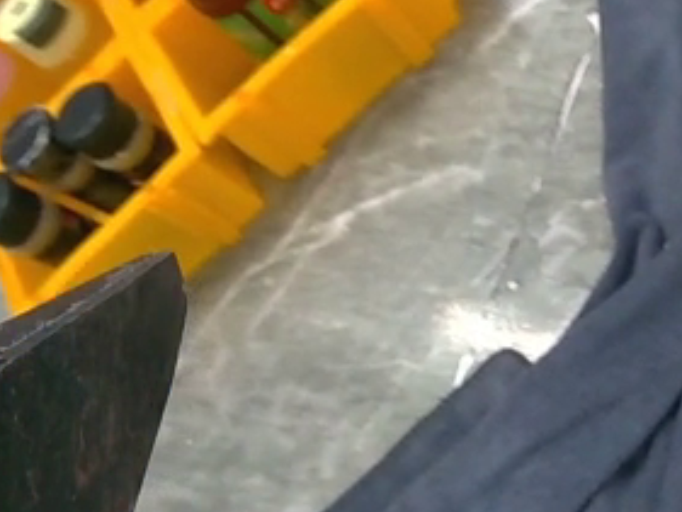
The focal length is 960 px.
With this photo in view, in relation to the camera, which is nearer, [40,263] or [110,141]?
[110,141]

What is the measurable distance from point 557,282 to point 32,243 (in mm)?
299

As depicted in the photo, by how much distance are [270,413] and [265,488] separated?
3.9cm

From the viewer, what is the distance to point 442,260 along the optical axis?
1.682 ft

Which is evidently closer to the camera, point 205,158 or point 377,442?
point 377,442

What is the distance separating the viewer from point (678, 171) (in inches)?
16.93

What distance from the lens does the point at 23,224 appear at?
56.2 cm

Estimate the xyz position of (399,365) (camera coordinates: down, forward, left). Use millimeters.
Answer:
(56, 505, -31)

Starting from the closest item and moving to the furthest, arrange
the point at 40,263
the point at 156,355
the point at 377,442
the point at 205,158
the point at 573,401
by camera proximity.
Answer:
the point at 156,355 → the point at 573,401 → the point at 377,442 → the point at 205,158 → the point at 40,263

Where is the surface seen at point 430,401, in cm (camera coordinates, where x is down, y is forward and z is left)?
(7.2, 48.7, -4.6)

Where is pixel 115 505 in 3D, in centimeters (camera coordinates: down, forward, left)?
(3.2, 13.4, 2.9)

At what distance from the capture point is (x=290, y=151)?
1.879ft

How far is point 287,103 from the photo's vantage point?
1.778 ft

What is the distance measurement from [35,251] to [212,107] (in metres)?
0.129

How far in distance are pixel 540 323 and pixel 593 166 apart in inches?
3.41

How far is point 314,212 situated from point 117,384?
0.443 meters

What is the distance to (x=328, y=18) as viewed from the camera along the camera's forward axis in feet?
1.680

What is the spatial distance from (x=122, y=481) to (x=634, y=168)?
1.205 ft

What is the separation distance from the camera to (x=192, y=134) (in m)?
0.537

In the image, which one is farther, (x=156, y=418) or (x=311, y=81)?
(x=311, y=81)

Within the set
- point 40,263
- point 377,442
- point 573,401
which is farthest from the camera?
point 40,263

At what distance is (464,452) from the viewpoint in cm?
44.4

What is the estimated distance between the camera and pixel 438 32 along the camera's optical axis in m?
0.559
